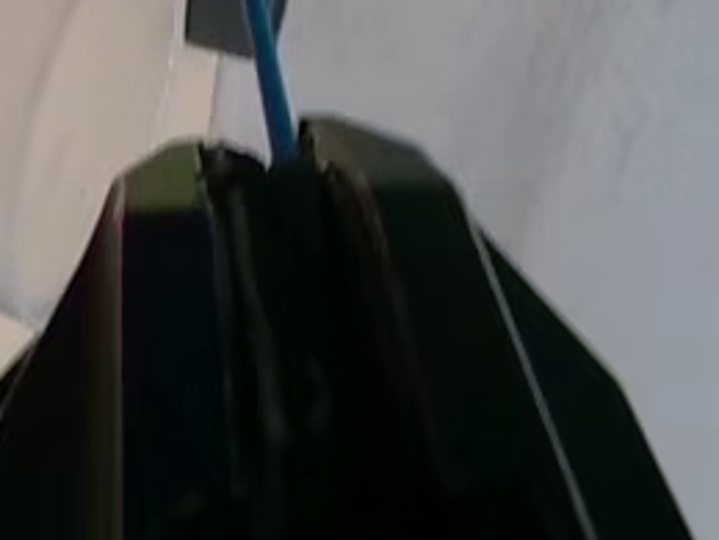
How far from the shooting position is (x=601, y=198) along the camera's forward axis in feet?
2.468

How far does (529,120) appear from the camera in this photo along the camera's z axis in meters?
0.741

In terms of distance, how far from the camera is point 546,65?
724mm

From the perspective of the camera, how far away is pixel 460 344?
0.066 metres

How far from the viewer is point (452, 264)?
7.0 centimetres

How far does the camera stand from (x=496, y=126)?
0.746m

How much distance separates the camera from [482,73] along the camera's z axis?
73.3 cm
